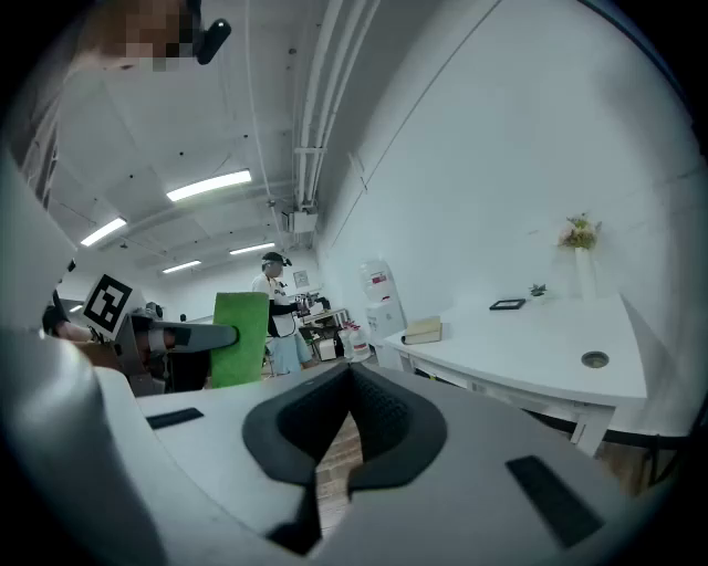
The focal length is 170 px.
### How far back from the lens is the book at <423, 329>? Reply in plain English.
69 centimetres or so.

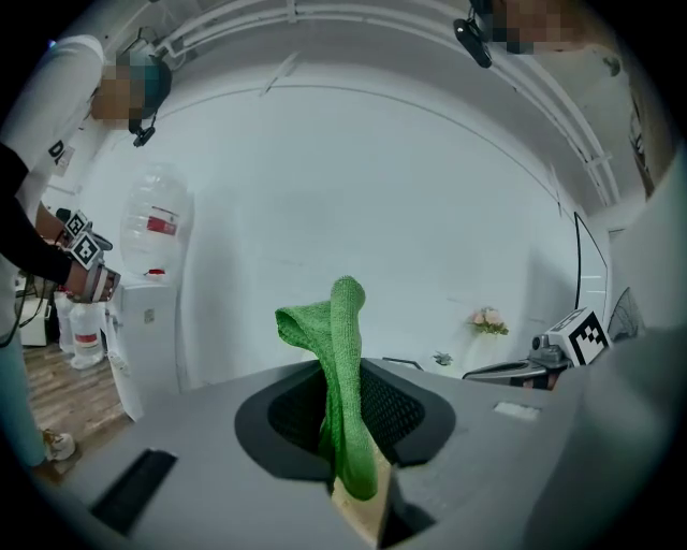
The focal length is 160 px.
### How far back from the lens is the cloth at <334, 334>? Reply in plain English.
10 centimetres or so.

